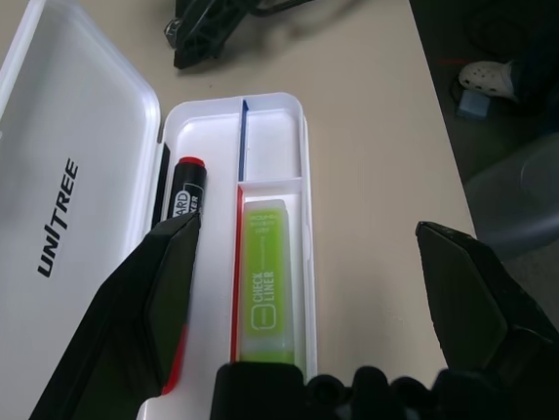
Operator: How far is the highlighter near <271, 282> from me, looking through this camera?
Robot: Approximately 7.3 in.
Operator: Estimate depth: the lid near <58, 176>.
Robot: It's roughly 6.6 in from the lens.
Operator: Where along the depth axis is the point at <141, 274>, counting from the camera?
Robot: 3.4 in from the camera.
